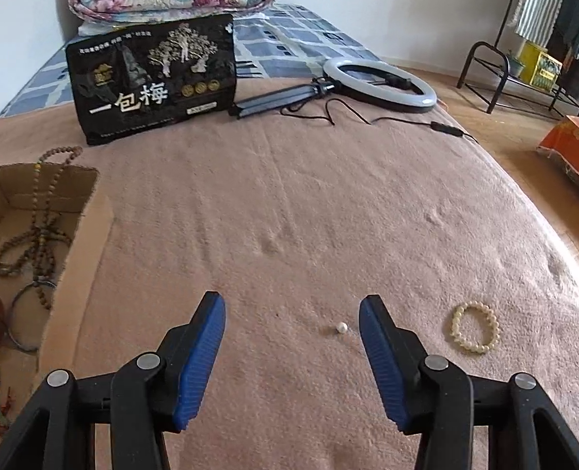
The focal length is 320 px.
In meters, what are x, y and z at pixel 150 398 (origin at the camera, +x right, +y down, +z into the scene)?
(-0.034, 0.040, 0.065)

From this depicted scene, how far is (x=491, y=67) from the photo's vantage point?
1.446 meters

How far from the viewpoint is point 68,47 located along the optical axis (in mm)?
264

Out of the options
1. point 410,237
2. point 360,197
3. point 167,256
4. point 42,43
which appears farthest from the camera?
point 42,43

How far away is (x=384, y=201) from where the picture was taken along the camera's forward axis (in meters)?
0.362

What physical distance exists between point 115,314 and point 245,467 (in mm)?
158

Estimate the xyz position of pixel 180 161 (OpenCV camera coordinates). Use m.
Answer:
(-0.132, -0.088, 0.365)

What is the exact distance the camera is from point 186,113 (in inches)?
16.39

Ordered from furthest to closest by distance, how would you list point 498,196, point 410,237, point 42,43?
point 42,43, point 498,196, point 410,237

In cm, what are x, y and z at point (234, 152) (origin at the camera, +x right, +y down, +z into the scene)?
(-7.0, -10.3, 38.7)

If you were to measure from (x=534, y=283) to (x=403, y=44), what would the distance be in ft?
6.010

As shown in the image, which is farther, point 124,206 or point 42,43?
point 42,43

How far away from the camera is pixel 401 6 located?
1403 mm

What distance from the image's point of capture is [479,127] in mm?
1351

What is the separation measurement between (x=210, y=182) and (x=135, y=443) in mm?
319

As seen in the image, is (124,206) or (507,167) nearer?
(124,206)

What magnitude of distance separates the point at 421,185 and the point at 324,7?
1466mm

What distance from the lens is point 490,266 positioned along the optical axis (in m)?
0.320

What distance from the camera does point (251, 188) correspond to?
0.349m

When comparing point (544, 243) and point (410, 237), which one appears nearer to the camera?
point (410, 237)

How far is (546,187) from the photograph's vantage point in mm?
1109

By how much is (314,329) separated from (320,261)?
0.227 feet

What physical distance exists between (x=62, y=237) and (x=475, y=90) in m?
2.255
